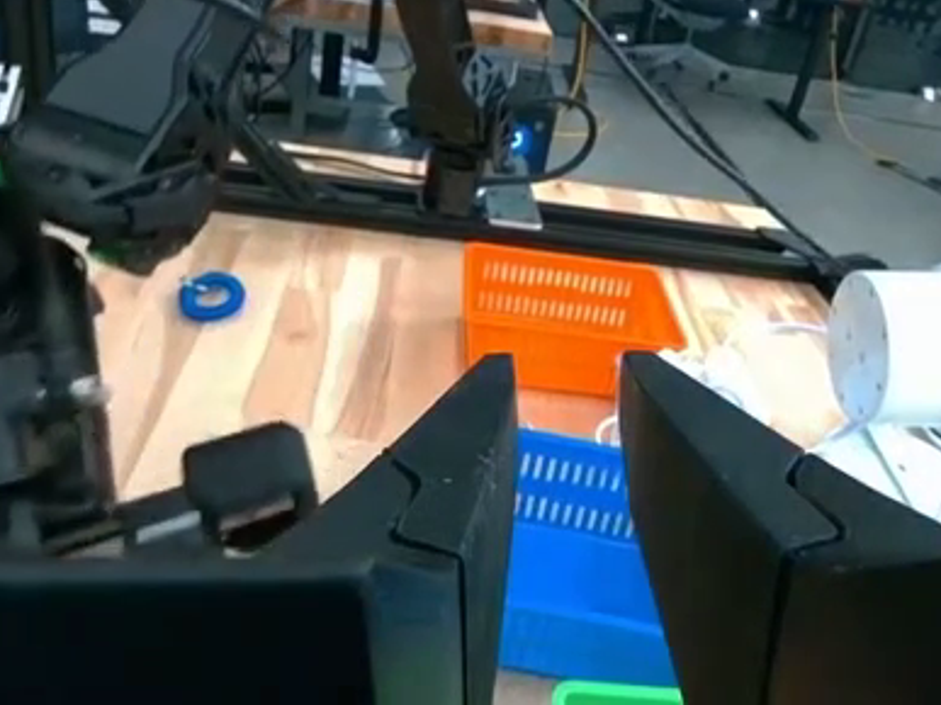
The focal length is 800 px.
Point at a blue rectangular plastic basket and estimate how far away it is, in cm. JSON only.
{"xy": [579, 618], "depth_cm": 32.3}
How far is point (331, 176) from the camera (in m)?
0.76
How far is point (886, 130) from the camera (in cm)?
445.7
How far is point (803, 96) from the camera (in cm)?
439.6
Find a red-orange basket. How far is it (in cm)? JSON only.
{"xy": [592, 305], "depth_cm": 62.9}
